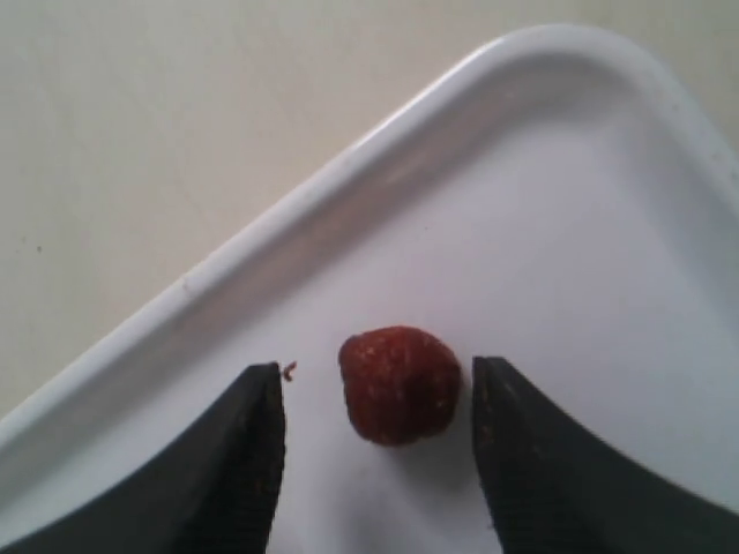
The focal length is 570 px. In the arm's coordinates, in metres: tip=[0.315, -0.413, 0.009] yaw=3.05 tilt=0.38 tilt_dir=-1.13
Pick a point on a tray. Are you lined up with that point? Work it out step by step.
Tray: pixel (539, 214)
Where the gripper would land: (375, 402)
Offset right in the image ≈ 0.035 m
Offset up in the image ≈ 0.039 m
Image right, in the arm's axes = (cos(yaw), sin(yaw)) = (cos(3.05), sin(3.05)) = (-0.996, 0.091)
Image up, in the arm's axes = (-sin(yaw), cos(yaw)) = (-0.091, -0.996)
Move = offset right × image right + offset up × image up = 0.035 × (-0.996, 0.091) + 0.039 × (-0.091, -0.996) = (-0.038, -0.036) m
New position = tip + move = (0.315, -0.413) + (-0.038, -0.036) = (0.277, -0.449) m
Distance to move = √((-0.038)² + (-0.036)²) = 0.052 m
Lined up (within 0.02 m)? 0.052 ≥ 0.02, so no
